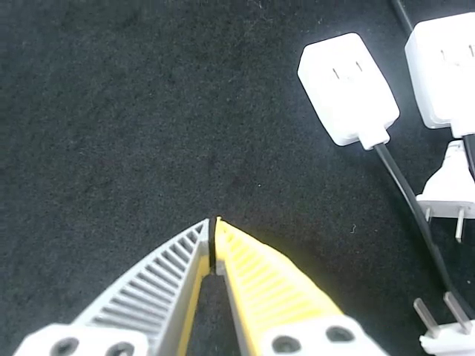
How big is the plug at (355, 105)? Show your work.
True span: about 5.5 cm
Edge pixels: (323, 41), (375, 145)
Span in pixels = sqrt((375 - 323)^2 + (145 - 41)^2) = 116 px
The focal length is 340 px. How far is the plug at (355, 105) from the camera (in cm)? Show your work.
Distance from the camera = focal length * true span / span in pixels = 340 * 5.5 / 116 = 16.1 cm
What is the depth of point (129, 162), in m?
0.17
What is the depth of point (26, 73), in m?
0.18
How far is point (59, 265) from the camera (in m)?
0.15
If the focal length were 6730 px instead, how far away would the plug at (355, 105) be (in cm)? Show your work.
Distance from the camera = focal length * true span / span in pixels = 6730 * 5.5 / 116 = 319.1 cm
